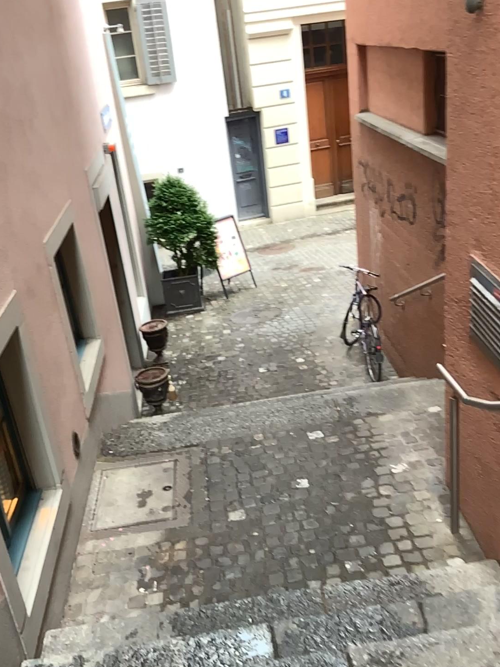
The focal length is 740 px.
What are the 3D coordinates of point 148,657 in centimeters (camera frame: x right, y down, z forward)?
(-38, 122, 272)

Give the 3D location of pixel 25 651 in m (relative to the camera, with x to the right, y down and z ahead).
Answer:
(-0.92, 1.29, 2.96)

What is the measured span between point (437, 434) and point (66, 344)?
7.95ft

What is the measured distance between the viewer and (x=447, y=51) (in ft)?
10.7

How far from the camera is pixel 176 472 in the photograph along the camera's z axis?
15.6ft

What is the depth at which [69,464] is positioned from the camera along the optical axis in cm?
434

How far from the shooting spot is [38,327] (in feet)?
13.2

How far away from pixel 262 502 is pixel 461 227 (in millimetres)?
1968

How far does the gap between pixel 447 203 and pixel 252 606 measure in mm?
2040

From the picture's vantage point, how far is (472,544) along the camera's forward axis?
3.56m

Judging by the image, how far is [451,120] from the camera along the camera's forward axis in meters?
3.28

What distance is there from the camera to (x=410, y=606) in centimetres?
287

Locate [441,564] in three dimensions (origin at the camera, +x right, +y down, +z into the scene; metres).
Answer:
(0.89, 1.07, 3.36)

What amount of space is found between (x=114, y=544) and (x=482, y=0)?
3.12 meters

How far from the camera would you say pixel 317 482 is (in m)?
4.39

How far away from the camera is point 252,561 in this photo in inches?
145
